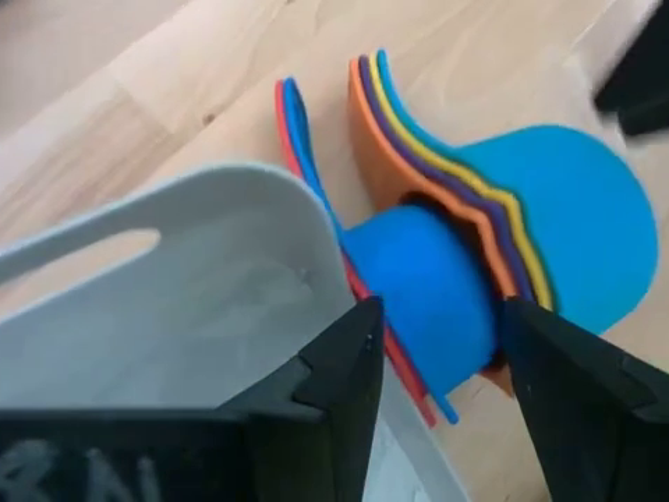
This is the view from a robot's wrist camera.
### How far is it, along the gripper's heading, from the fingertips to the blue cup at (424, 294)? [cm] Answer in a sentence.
Along the tool axis, the blue cup at (424, 294) sits beyond the tool tip by 1.6 cm.

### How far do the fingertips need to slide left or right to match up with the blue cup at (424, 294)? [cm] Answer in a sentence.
The TCP must translate sideways to align with the blue cup at (424, 294), by 0.5 cm to the left.

